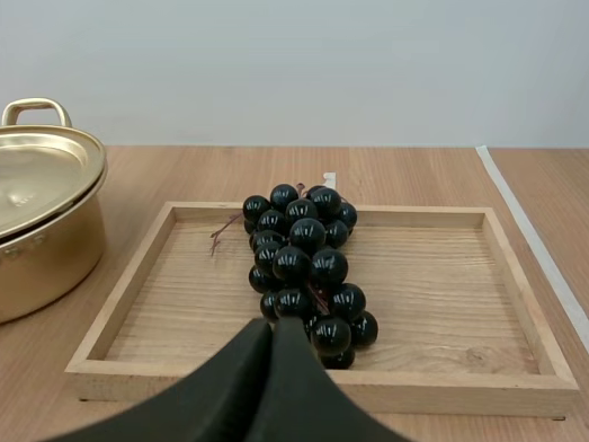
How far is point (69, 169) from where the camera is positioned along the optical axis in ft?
1.031

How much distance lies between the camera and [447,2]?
0.380m

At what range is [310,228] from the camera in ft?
0.821

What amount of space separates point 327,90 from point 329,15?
0.235 feet

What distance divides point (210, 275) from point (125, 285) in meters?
0.054

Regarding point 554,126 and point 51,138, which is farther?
point 554,126

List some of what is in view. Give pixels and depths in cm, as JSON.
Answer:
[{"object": "grapes", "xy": [304, 266], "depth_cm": 23.5}, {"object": "pot", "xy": [23, 232], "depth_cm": 25.5}]

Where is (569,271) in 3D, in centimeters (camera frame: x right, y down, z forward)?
(19.9, 3.6, 30.2)

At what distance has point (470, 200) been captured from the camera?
1.251ft

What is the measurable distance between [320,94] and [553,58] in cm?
22.7

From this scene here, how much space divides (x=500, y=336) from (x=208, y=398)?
8.99 inches

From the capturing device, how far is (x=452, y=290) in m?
0.283

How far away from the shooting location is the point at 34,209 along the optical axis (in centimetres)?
27.3

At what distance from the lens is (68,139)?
345mm

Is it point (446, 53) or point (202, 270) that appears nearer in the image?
point (202, 270)

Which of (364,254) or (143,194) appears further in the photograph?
(143,194)

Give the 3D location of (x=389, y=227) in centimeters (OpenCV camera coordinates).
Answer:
(7.5, 0.5, 33.9)

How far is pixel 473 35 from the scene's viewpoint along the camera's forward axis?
1.294ft
